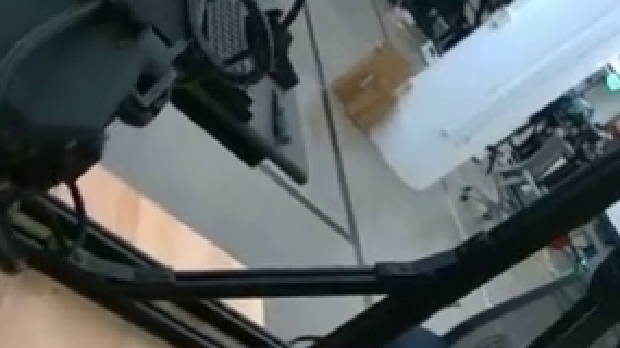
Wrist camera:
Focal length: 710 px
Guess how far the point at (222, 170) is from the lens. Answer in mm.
Maybe 2943 millimeters.
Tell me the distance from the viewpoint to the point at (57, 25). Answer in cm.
Its depth is about 26.8 centimeters.
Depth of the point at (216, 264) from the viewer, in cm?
The camera is 82.1 centimeters from the point at (216, 264).
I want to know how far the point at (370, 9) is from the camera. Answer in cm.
Maybe 551.1 centimeters.
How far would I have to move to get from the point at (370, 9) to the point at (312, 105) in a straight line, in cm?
It comes to 151.3 centimeters.
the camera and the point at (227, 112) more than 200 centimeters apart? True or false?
false
